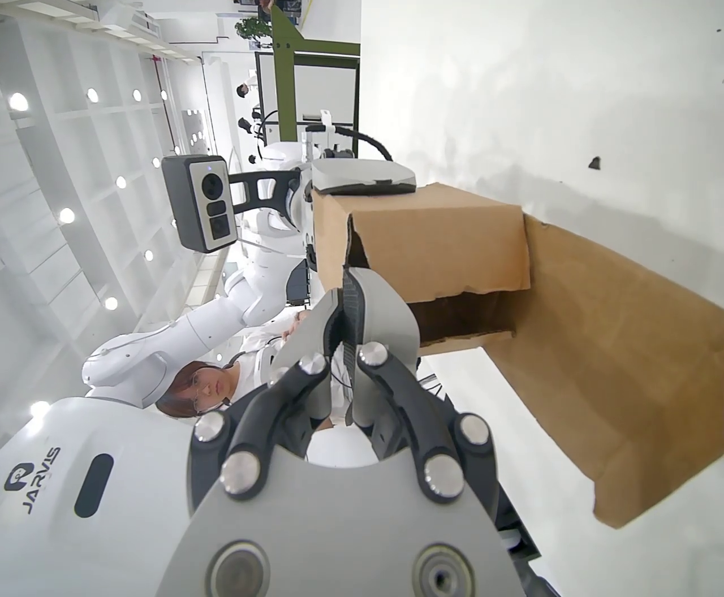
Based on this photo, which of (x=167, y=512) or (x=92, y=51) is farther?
(x=92, y=51)

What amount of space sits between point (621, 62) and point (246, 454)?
23.7 centimetres

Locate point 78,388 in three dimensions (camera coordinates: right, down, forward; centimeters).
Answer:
(-375.6, 141.1, 331.4)

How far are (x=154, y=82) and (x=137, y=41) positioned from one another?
1.041 meters

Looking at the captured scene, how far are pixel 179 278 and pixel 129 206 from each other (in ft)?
5.354

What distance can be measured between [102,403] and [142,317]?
5260mm

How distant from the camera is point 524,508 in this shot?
0.792 feet

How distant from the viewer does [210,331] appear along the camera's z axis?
1.747ft

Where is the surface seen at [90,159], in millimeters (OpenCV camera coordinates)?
(-3869, -1817, 3601)

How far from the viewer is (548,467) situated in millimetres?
210

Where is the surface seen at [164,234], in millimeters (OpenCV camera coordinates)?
(-3849, -997, 5241)

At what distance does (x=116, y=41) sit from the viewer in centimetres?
382.1

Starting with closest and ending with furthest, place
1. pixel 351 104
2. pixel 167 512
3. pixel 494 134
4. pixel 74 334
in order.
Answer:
pixel 494 134 → pixel 167 512 → pixel 351 104 → pixel 74 334

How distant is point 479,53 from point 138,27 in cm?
597.5

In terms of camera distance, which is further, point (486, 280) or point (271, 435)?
point (486, 280)

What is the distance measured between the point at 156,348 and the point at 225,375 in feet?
1.622

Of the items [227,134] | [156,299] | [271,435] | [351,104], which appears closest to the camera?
[271,435]

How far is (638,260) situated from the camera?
13.5cm

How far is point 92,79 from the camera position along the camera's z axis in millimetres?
3524

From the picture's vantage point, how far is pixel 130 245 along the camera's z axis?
14.170ft

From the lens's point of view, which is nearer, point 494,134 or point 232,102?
point 494,134

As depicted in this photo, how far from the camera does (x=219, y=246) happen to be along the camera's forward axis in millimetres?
205

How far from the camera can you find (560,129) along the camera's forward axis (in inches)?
6.59
